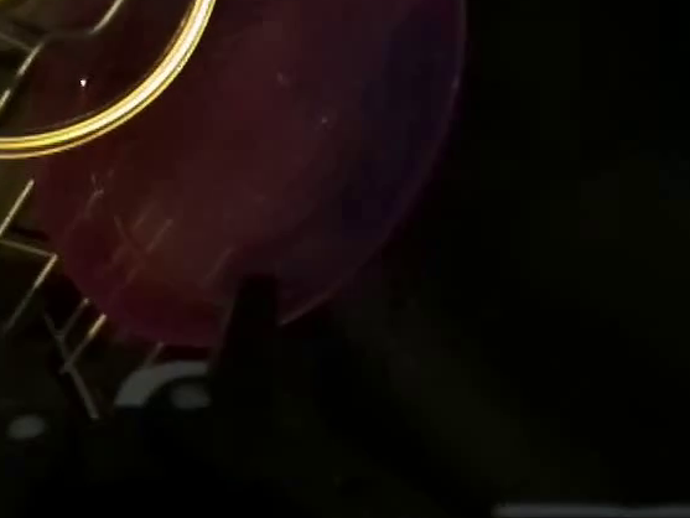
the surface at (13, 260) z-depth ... 41.2 centimeters
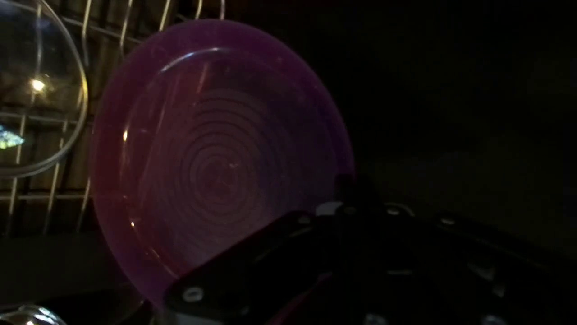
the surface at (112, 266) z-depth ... 33.6 centimeters
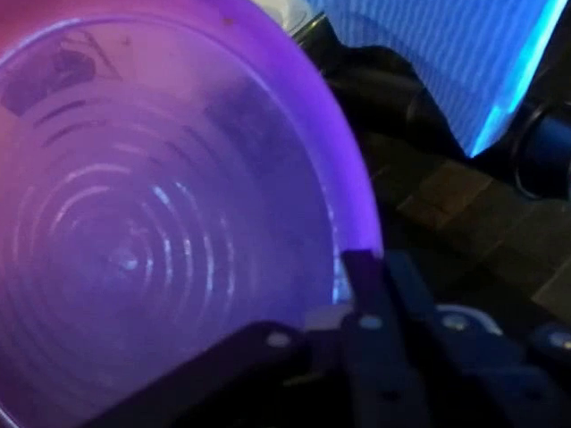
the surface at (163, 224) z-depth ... 19.6 centimeters
